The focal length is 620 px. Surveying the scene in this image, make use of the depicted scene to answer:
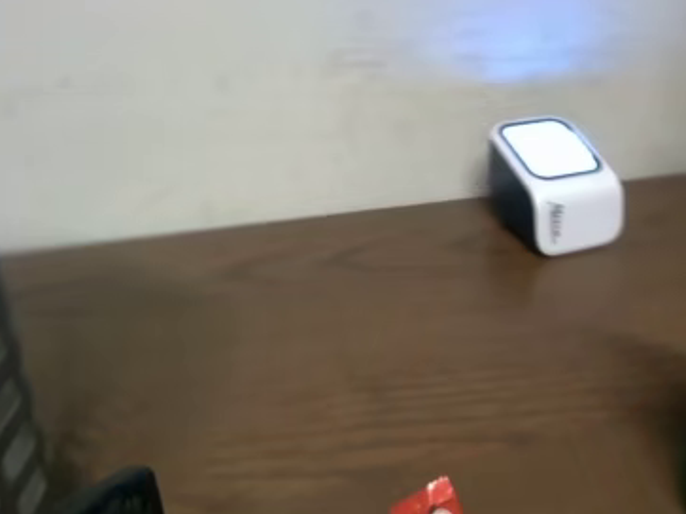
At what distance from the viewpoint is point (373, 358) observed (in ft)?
1.353

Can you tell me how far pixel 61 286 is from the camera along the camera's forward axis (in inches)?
21.71

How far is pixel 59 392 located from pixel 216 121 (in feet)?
0.898

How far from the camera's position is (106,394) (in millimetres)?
412

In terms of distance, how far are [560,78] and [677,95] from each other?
14.2 cm

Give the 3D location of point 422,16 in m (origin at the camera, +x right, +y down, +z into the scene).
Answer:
(0.074, -0.219, 0.562)

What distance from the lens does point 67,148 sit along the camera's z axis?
1.922ft

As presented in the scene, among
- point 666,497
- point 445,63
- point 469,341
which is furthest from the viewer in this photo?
point 445,63

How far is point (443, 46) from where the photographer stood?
0.575 m

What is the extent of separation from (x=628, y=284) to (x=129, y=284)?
0.408m

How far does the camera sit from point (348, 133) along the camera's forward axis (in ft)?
1.972

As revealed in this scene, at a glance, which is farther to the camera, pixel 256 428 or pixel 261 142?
pixel 261 142

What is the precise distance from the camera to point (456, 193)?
63.8 centimetres

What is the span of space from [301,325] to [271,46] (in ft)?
0.847

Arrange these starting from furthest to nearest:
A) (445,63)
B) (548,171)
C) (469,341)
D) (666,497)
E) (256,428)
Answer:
1. (445,63)
2. (548,171)
3. (469,341)
4. (256,428)
5. (666,497)

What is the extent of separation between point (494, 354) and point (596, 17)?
0.376 metres

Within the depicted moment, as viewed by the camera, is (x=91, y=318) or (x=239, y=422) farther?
(x=91, y=318)

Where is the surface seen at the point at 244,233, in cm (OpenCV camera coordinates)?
(-9.0, -2.2, 61.1)

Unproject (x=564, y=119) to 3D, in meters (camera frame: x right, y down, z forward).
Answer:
(0.229, -0.143, 0.615)

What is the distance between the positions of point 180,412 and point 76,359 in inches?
4.20

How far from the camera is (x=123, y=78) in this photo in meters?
0.565

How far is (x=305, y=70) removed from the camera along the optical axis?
0.574 meters
